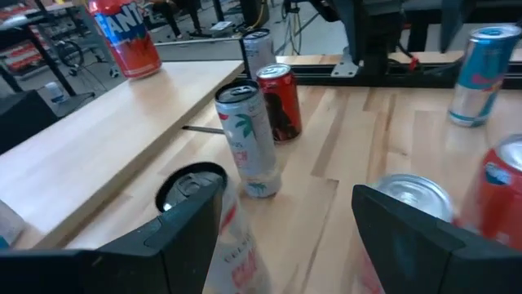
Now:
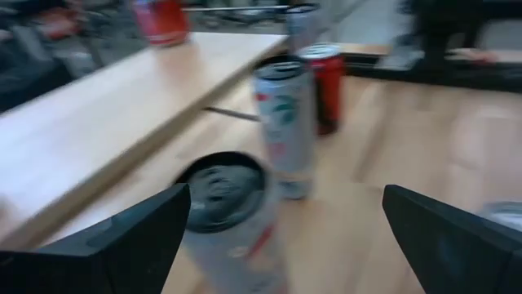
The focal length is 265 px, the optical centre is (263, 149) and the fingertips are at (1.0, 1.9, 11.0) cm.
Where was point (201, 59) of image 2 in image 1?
[173, 86]
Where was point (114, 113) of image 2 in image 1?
[104, 144]
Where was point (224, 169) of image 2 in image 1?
[197, 176]
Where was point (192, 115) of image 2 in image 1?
[173, 135]
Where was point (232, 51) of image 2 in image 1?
[200, 76]
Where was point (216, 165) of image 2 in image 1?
[190, 174]
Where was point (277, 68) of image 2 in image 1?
[233, 92]
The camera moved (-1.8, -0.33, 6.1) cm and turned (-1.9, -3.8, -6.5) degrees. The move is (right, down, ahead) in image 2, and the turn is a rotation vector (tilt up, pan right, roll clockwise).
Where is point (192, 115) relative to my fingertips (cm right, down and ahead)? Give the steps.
Same point in image 1: (173, 135)
Lens distortion: small
Corrected for the turn = (173, 135) rotated by (1.9, 3.8, 6.5) degrees = (195, 118)
Shift in x = 195 − 192 = 3 px, too small to triangulate
Estimated depth ≈ 23.6 cm
Right of the camera = (x − centre x) × depth / focal length = (192 − 263) × 23.6 / 265 = -6.3 cm
Down from the camera = (y − centre y) × depth / focal length = (115 − 149) × 23.6 / 265 = -3.0 cm
From the fingertips = (right, down, depth) − fingertips = (-6.3, -3.0, 23.6) − (1.0, 1.9, 11.0) = (-7.3, -4.9, 12.6) cm
Between the fingers? no
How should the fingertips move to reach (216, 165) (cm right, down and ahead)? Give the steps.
Same point in image 1: (190, 174)
Lens distortion: small
Corrected for the turn = (190, 174) rotated by (1.9, 3.8, 6.5) degrees = (207, 158)
Shift in x = 207 − 216 = -9 px, too small to triangulate
Estimated depth ≈ 14.9 cm
Right of the camera = (x − centre x) × depth / focal length = (216 − 263) × 14.9 / 265 = -2.6 cm
Down from the camera = (y − centre y) × depth / focal length = (165 − 149) × 14.9 / 265 = 0.9 cm
From the fingertips = (right, down, depth) − fingertips = (-2.6, 0.9, 14.9) − (1.0, 1.9, 11.0) = (-3.6, -1.0, 3.9) cm
Between the fingers? no
